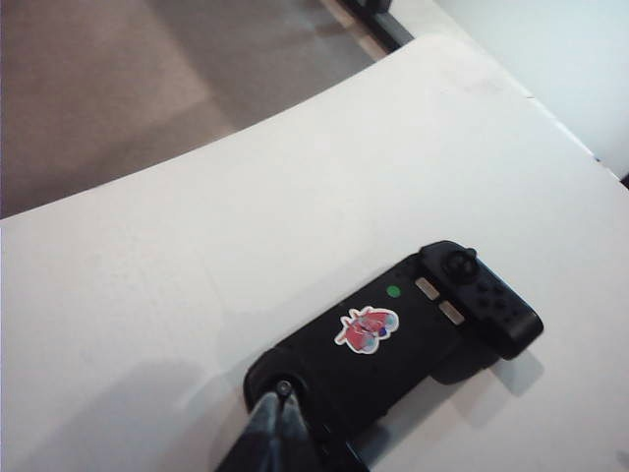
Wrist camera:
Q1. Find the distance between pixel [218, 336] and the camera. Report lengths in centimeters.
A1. Close to 33 centimeters.

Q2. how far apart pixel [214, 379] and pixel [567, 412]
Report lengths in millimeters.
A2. Just about 275 millimeters.

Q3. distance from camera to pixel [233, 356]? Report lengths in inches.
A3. Maybe 13 inches.

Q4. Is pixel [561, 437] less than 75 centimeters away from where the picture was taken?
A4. Yes.

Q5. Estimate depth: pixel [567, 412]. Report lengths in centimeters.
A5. 35 centimeters from the camera.

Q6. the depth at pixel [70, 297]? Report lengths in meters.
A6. 0.33 meters.

